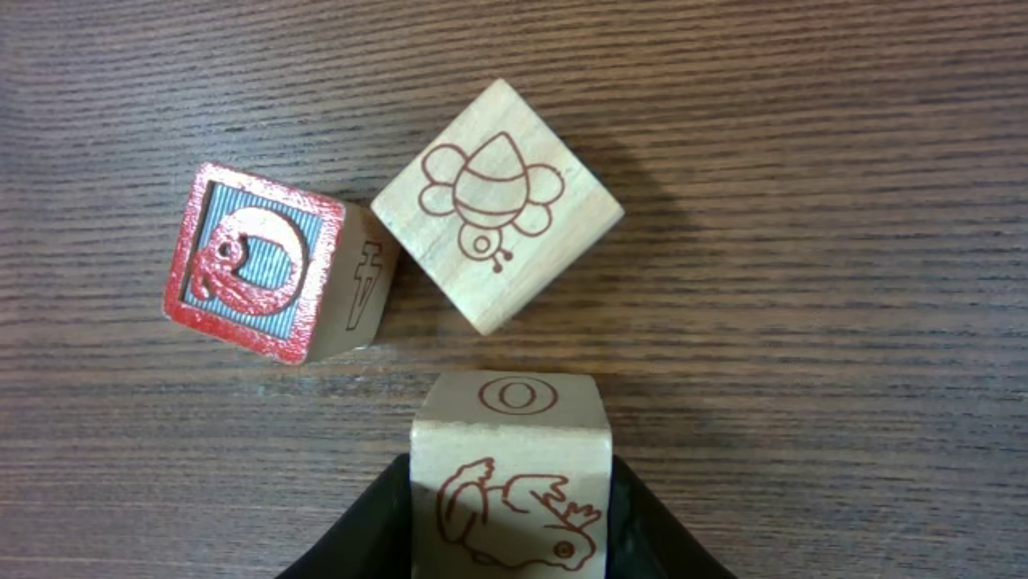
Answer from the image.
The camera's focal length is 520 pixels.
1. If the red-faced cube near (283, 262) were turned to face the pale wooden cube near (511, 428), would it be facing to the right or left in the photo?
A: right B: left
A: right
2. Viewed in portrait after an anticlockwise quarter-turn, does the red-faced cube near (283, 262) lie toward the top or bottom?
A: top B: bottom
B: bottom
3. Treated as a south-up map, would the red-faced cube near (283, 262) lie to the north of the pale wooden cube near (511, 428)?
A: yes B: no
B: no
